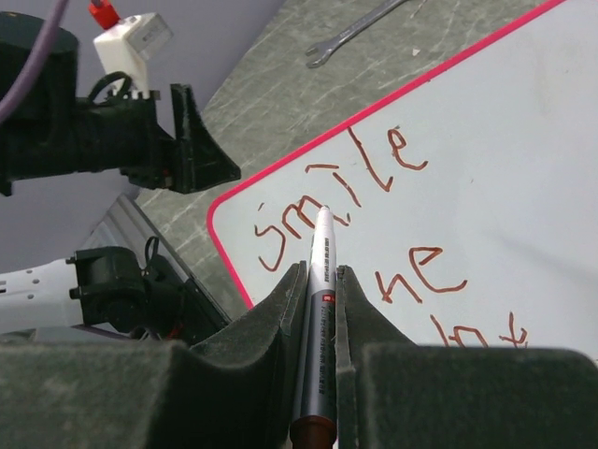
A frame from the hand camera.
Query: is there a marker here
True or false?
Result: True.
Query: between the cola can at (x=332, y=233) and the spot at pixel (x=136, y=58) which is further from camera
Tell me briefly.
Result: There isn't a cola can in this view.
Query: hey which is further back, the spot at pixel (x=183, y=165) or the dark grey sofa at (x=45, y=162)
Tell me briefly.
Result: I can't see the dark grey sofa here.
